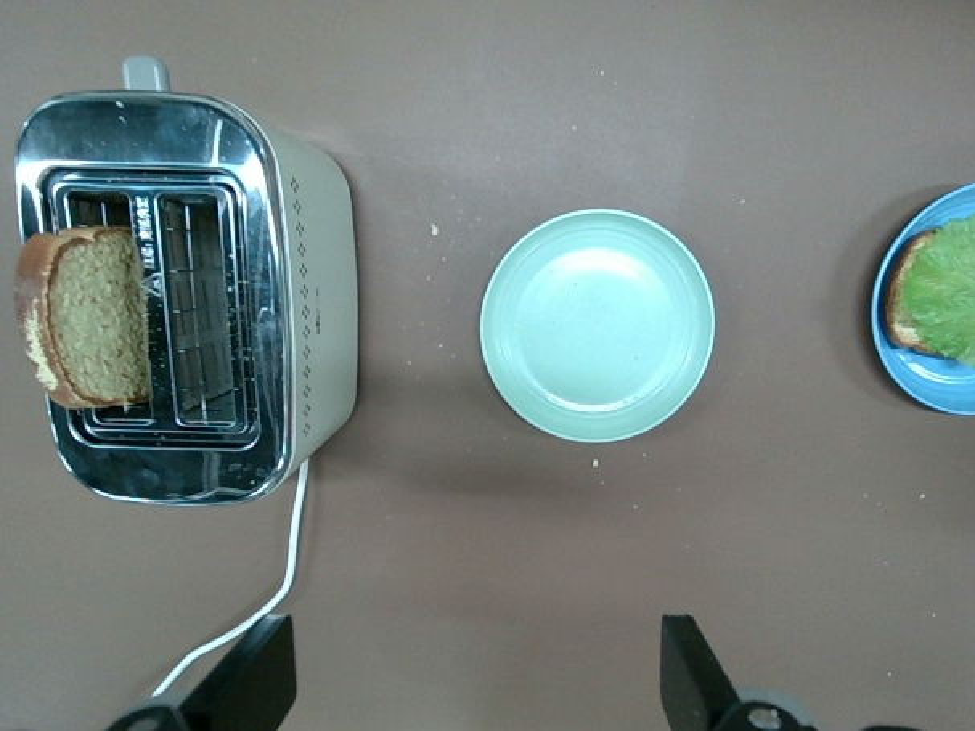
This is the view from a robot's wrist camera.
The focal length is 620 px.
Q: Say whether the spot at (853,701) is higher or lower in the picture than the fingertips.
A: Lower.
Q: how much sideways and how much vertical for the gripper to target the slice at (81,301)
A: Left: 23.6 cm, up: 9.7 cm.
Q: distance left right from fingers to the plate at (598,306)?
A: Right: 7.8 cm.
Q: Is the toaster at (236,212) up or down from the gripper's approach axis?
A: Up.
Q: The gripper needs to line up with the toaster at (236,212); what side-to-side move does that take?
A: Left: 15.4 cm.
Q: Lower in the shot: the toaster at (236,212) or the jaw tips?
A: The jaw tips.
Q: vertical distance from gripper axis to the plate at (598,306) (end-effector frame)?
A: Up: 10.4 cm.
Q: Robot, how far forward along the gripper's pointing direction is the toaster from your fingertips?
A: Around 20.7 cm.
